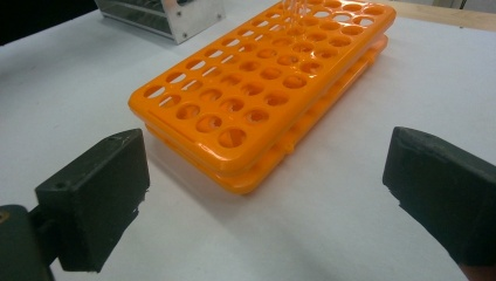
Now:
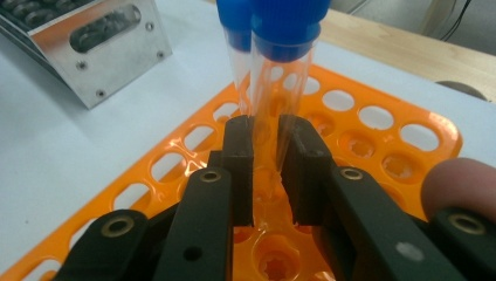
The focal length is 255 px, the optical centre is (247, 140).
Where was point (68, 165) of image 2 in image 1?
hidden
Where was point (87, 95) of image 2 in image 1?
[178, 34]
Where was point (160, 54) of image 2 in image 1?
[219, 16]
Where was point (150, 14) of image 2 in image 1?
out of view
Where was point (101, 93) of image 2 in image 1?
[185, 34]
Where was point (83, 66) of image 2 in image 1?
[179, 14]
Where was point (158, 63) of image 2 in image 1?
[217, 22]
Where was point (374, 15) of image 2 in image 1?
hidden
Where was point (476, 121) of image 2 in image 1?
[421, 30]
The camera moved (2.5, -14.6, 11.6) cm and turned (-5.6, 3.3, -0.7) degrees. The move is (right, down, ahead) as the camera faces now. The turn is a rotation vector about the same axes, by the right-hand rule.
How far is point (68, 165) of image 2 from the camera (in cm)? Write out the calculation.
In image 1: hidden, so can't triangulate
Depth ~ 19.5 cm
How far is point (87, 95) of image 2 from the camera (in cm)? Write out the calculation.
In image 1: (178, 34)
Lens distortion: small
With the camera's turn undone = (178, 34) rotated by (5.6, -3.3, 0.7) degrees = (160, 0)
Shift in y = 0 - 95 = -95 px
Pixels from centre = 0 - 140 = -140 px
Depth = (focal length * move down - pixels from centre * move ahead) / shift = (255 * (-14.6) - (-140) * 11.6) / (-95) = (-3723 - (-1624)) / (-95) = -2099 / (-95) = 22.1 cm
